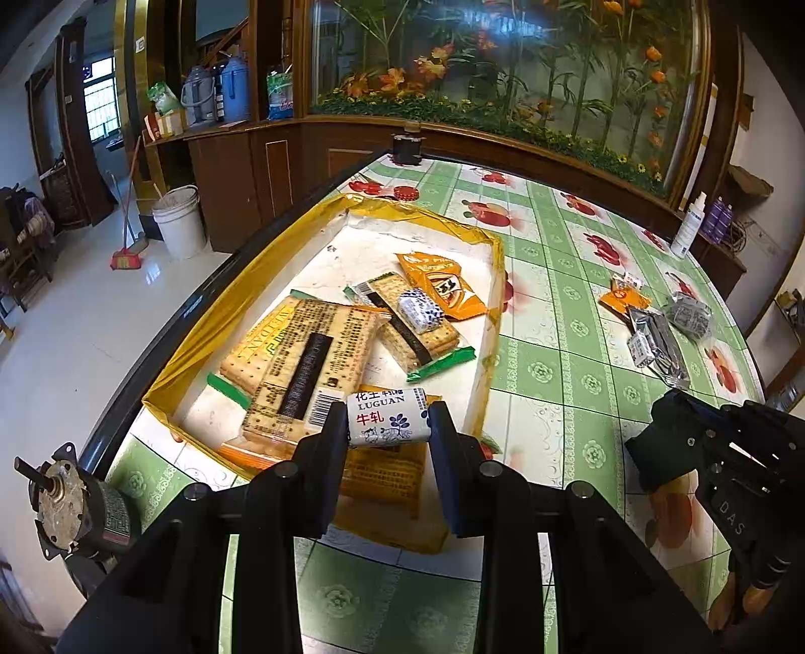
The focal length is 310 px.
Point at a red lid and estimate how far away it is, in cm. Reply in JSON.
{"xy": [405, 192], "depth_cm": 43.3}
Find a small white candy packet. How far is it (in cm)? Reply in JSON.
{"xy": [390, 415], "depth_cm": 11.3}
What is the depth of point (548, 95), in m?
0.879
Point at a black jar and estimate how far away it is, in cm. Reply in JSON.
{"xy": [408, 146], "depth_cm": 53.6}
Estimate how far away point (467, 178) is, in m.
0.531
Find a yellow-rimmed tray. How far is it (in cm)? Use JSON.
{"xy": [202, 342], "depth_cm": 18.4}
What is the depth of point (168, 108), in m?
1.039
